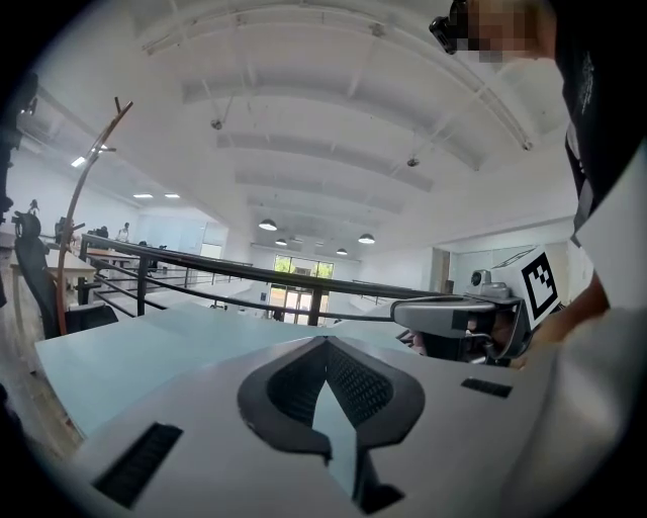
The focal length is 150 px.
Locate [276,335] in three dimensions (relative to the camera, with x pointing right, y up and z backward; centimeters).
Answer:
(-21.5, -34.9, -64.7)

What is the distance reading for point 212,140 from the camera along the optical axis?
2.65 m

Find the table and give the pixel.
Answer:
[131, 354]

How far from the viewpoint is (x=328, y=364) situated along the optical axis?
0.10m

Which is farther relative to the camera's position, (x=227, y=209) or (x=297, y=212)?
(x=297, y=212)

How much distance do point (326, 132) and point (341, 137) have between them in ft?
1.12

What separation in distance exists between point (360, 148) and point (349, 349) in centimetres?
391.9

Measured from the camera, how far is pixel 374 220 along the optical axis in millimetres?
5536

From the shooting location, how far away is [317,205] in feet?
17.23

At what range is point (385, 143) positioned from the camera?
264.8 cm

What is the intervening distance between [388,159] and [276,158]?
2818mm

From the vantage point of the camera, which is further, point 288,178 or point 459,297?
point 288,178

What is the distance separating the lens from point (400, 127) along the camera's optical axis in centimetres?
217.8

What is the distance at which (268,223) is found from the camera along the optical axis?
4294mm

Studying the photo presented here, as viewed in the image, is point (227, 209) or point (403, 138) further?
point (227, 209)

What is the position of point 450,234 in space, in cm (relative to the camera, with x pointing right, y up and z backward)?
(332.3, 67.3, -328.9)

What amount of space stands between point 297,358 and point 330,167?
14.291 feet

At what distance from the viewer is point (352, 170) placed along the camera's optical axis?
3.63 metres
